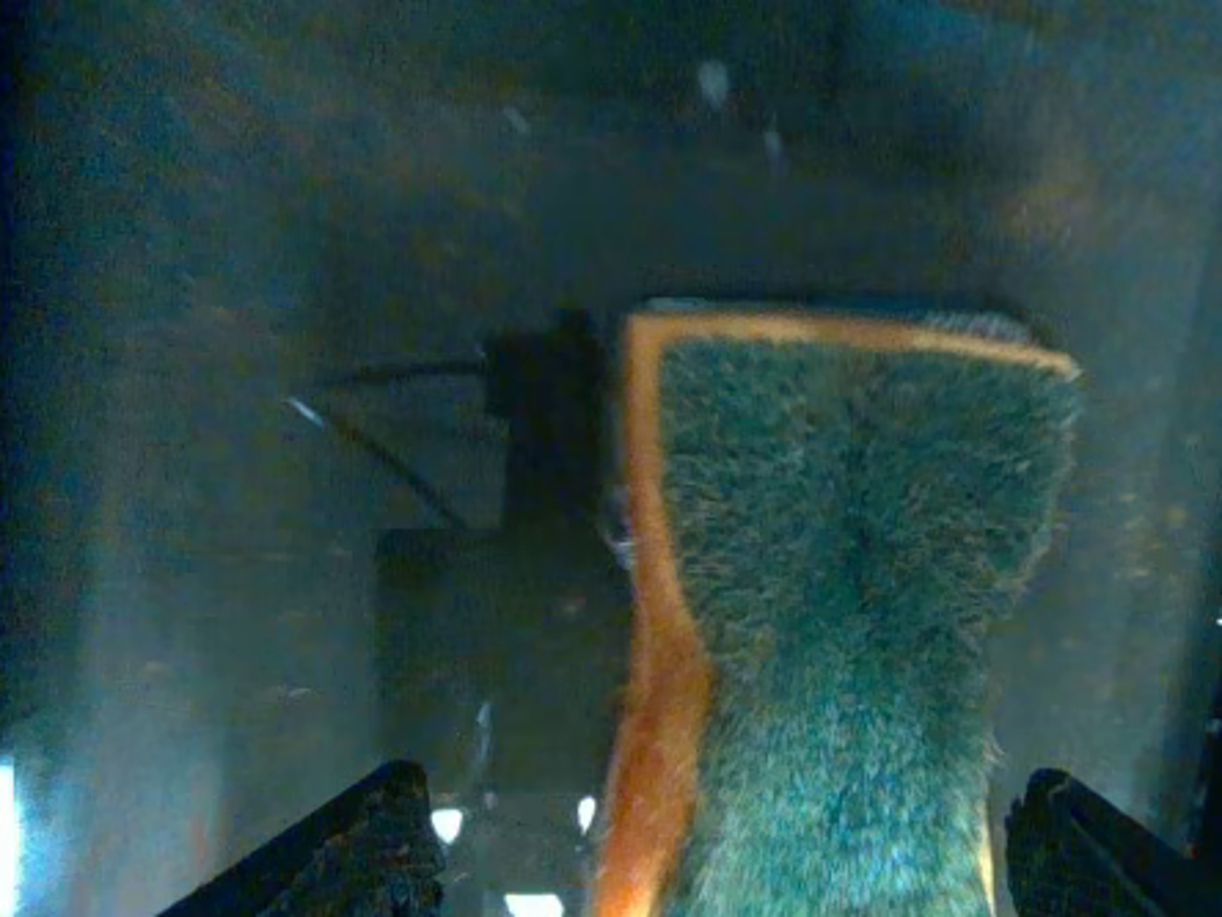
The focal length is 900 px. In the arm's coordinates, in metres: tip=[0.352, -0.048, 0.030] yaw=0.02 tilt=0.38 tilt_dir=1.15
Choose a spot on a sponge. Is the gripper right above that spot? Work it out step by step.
Sponge: at (843, 634)
Going straight down, the gripper lands at: (701, 769)
Error right in the picture ≈ 0.016 m
Error up in the picture ≈ 0.017 m
Picture right, in the arm's axes = (cos(yaw), sin(yaw)) = (cos(0.02), sin(0.02)) = (1.000, 0.020)
Picture up, in the arm's axes = (-sin(yaw), cos(yaw)) = (-0.020, 1.000)
Move = error right × picture right + error up × picture up = 0.016 × (1.000, 0.020) + 0.017 × (-0.020, 1.000) = (0.016, 0.017) m
Target = tip + move = (0.352, -0.048) + (0.016, 0.017) = (0.368, -0.031) m
Distance to move = √(0.016² + 0.017²) = 0.023 m
Lined up (within 0.02 m)? 0.023 ≥ 0.02, so no
